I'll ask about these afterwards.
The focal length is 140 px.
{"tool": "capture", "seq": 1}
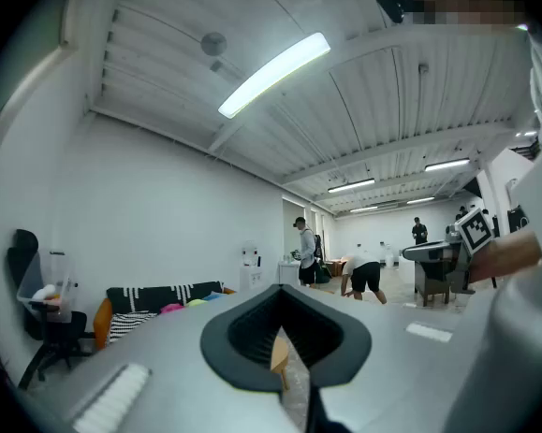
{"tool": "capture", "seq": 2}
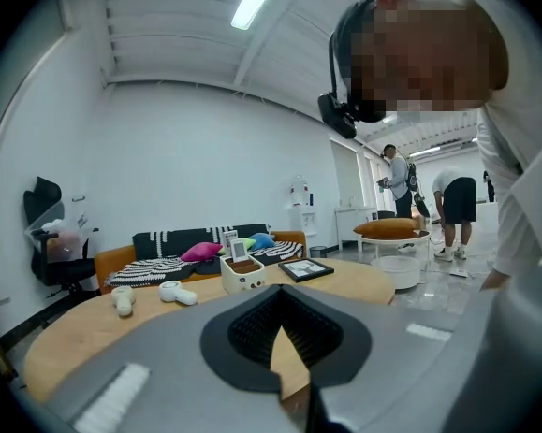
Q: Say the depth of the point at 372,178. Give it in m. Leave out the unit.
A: 3.83
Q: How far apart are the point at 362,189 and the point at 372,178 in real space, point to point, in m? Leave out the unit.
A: 1.00
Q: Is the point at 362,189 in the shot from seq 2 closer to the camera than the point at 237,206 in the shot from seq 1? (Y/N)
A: N
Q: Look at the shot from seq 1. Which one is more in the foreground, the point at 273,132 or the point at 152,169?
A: point at 152,169
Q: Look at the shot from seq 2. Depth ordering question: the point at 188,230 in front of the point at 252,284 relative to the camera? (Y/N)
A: N
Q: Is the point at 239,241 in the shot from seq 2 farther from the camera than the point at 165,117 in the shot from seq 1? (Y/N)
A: N
